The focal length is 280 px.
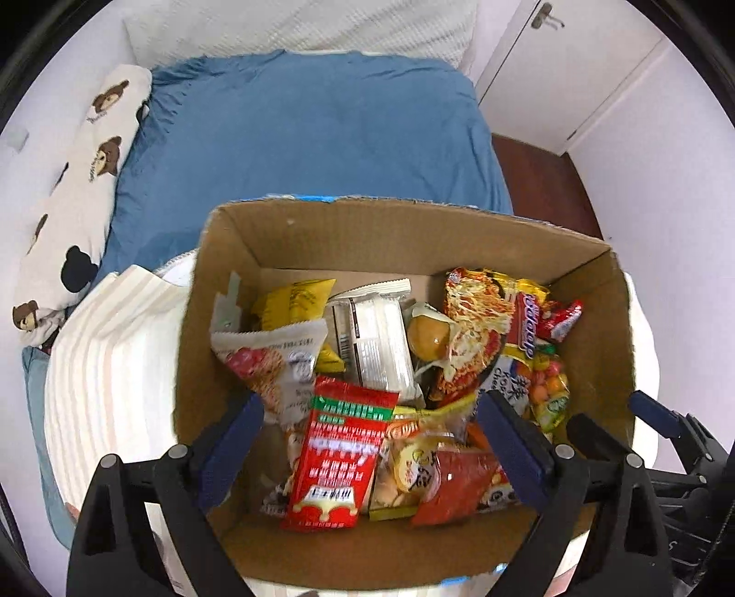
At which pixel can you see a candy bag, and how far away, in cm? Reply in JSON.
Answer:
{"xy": [547, 386], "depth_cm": 20.8}

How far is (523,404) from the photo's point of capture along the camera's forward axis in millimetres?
209

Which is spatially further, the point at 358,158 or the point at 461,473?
the point at 358,158

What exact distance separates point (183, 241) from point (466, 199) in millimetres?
674

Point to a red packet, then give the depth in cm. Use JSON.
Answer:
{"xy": [340, 450], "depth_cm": 17.2}

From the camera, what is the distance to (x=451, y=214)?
0.553 ft

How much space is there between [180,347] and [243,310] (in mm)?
85

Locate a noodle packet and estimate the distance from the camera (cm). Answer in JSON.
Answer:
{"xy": [473, 331], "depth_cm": 21.5}

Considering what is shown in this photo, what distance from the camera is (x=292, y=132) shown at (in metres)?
0.648

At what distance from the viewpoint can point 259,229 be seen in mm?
186

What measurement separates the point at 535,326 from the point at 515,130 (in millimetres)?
1820

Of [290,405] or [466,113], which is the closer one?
[290,405]

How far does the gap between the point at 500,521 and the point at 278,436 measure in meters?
0.207

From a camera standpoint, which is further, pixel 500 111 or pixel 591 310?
pixel 500 111

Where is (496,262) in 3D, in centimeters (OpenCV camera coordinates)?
(11.3, -4.5, 22.7)

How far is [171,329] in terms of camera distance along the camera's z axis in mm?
209

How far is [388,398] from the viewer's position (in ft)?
0.610

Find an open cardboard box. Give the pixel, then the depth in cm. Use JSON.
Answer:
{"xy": [230, 257], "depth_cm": 18.8}

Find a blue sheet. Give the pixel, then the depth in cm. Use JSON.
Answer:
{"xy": [313, 133], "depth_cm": 65.7}

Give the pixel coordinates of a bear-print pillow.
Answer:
(78, 198)

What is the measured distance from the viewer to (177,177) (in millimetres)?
575

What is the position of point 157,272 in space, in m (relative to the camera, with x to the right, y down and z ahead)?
(-0.301, -0.059, 0.317)

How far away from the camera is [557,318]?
0.210 metres
